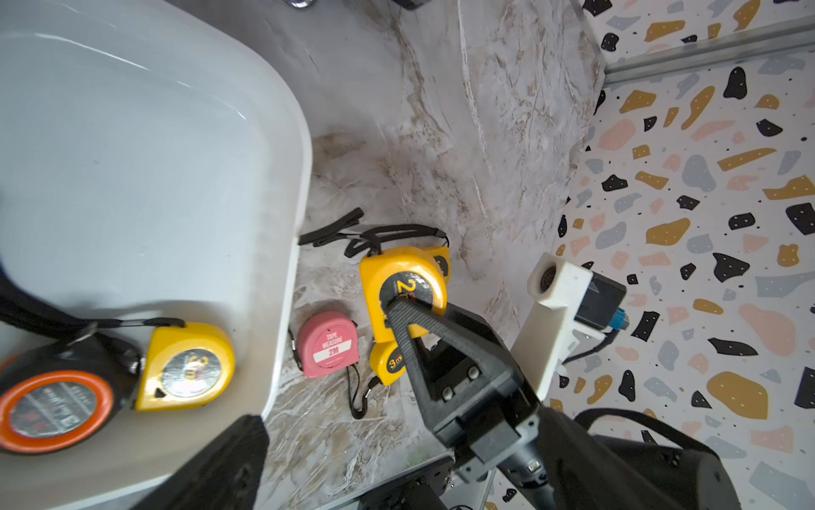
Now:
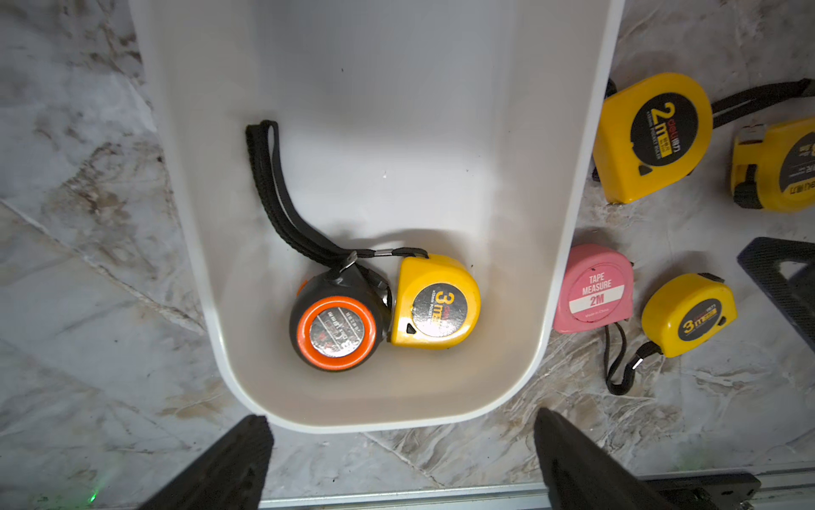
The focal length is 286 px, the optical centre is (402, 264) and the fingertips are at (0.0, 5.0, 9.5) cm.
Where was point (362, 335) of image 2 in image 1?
[94, 407]
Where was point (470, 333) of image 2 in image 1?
[225, 389]
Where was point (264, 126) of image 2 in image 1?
out of view
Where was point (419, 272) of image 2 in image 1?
[171, 340]
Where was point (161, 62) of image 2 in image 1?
out of view
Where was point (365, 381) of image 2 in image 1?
[96, 453]
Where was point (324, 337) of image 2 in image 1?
[34, 416]
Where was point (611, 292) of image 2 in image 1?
[343, 345]
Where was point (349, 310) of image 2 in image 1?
[76, 383]
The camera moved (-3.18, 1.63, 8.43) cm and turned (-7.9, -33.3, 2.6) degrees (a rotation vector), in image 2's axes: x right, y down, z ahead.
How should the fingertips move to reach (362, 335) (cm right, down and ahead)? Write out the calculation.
Match in image 1: (94, 407)
Lens distortion: small, but non-square pixels can throw off triangulation
Depth ≈ 16.8 cm
Right of the camera ≈ -2.4 cm
Down from the camera ≈ 3.9 cm
From the fingertips = (right, down, depth) - fingertips = (-2.4, 3.9, 16.8) - (0.0, 5.0, 9.5) = (-2.4, -1.1, 7.3) cm
Would the fingertips close on that exact spot? no
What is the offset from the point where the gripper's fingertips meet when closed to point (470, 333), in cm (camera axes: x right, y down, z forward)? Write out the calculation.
Match in image 1: (225, 389)
Lens distortion: small
With the camera's turn undone = (225, 389) rotated by (7.9, 33.3, -2.6) degrees = (417, 333)
Parallax in x = 417 - 470 = -53 px
Pixels from centre = 417 - 402 = 15 px
Depth = (focal length * move right - pixels from centre * move ahead) / parallax = (286 * (-3.18) - 15 * 8.43) / (-53) = (-909.48 - 126.45) / (-53) = -1035.93 / (-53) = 19.5 cm
Right of the camera ≈ 4.7 cm
Down from the camera ≈ 4.4 cm
From the fingertips = (right, down, depth) - fingertips = (4.7, 4.4, 19.5) - (0.0, 5.0, 9.5) = (4.7, -0.6, 10.0) cm
Would the fingertips close on that exact spot? no
